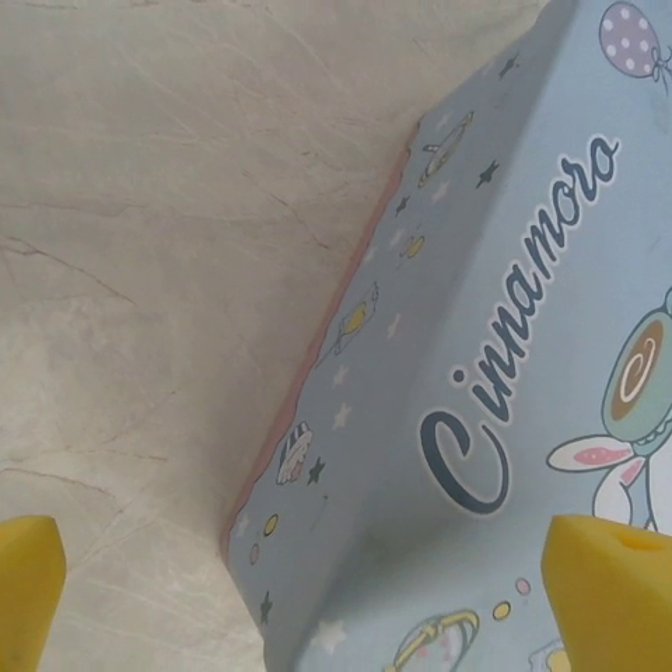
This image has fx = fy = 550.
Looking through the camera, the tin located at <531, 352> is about 0.107 metres away.
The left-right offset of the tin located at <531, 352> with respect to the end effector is 0.045 metres to the right.
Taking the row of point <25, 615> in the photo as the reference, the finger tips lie above it.
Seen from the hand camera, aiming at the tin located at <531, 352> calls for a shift up.
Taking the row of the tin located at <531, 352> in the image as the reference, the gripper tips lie below it.
